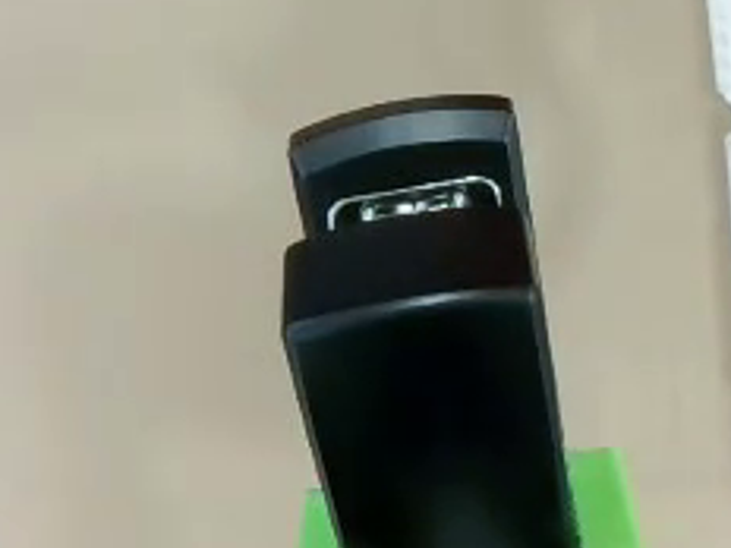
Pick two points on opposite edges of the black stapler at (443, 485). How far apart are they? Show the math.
Actual size ≈ 2.6 cm
Edge pixels: (329, 504), (565, 466)
Apparent size = sqrt((565 - 329)^2 + (504 - 466)^2) = 239 px
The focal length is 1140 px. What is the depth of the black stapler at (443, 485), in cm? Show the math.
Depth = focal length * actual size / apparent size = 1140 * 2.6 / 239 = 12.4 cm
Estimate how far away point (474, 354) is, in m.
0.117
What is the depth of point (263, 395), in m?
0.575
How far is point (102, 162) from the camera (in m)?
0.538
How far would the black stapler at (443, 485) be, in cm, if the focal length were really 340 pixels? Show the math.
Depth = focal length * actual size / apparent size = 340 * 2.6 / 239 = 3.7 cm
